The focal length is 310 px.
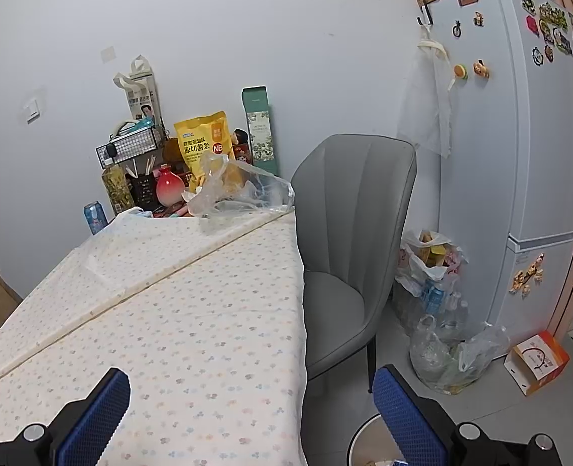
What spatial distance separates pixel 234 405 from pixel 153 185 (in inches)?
38.72

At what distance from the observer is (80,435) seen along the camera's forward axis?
5.7cm

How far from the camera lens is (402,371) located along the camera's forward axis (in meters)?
1.114

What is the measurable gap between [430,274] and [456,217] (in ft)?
0.998

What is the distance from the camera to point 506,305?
0.908 meters

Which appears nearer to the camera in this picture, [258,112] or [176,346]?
[176,346]

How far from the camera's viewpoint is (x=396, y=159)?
761mm

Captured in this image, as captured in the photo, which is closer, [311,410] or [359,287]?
[359,287]

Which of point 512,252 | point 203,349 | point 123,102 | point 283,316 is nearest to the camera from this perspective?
point 203,349

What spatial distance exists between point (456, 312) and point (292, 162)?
91.7cm

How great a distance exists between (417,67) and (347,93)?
0.339m

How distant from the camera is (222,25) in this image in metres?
1.007

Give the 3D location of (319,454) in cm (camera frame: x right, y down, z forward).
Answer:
(13.3, 73.2, 84.4)

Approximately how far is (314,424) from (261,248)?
745 millimetres

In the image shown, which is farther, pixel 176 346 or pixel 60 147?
pixel 60 147

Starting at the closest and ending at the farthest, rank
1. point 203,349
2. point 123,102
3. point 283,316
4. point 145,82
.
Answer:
point 203,349 < point 283,316 < point 145,82 < point 123,102

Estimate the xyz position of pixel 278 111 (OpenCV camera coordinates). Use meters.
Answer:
(-0.020, -0.486, 1.165)

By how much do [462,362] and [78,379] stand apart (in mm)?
1091

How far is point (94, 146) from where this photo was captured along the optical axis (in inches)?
45.52

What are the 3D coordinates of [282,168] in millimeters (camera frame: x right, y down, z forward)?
(-13, -266, 1258)

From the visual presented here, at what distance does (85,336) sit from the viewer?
1.409ft

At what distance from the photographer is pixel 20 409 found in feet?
0.893

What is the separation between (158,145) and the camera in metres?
1.090
